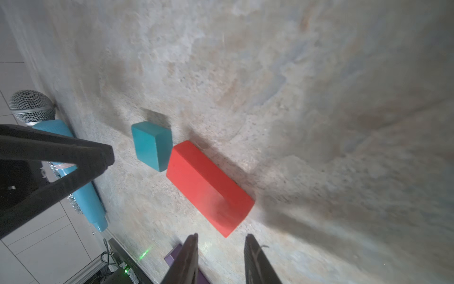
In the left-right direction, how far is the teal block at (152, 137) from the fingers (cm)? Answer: Roughly 5.0 cm to the left for the teal block at (152, 137).
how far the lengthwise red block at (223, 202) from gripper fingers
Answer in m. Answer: The fingertips are 0.020 m from the lengthwise red block at (223, 202).
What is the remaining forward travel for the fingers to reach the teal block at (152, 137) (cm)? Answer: 4.1 cm.
